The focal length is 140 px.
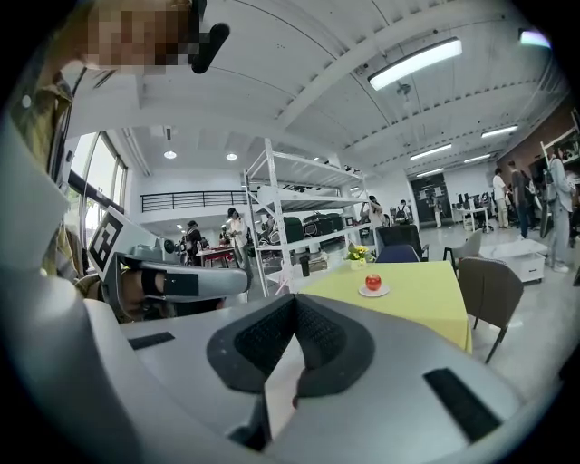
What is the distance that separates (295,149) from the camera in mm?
3665

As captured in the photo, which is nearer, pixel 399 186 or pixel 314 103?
pixel 314 103

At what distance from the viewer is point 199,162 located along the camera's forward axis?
4.771 meters

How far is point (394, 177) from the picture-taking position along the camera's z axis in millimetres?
4765

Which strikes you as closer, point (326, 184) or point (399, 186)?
point (326, 184)

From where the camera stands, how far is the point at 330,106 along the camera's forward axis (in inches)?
66.98

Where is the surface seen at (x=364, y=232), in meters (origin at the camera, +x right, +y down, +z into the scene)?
(3.134, 0.170, 5.615)

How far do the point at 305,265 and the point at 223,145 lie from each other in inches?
183.96

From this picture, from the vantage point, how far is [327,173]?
185.7 centimetres

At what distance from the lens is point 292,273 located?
43.65 inches

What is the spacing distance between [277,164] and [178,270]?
147.8cm

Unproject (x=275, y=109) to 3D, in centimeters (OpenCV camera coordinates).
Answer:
(-27.7, -180.2, 166.8)

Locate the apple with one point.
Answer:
[372,282]

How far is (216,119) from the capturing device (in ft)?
4.812

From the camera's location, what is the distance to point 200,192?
5.883 metres

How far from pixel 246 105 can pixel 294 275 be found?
2352 millimetres

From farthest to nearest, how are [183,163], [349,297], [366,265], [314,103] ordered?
[183,163] → [314,103] → [366,265] → [349,297]

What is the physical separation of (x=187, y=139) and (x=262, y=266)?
469.2 centimetres
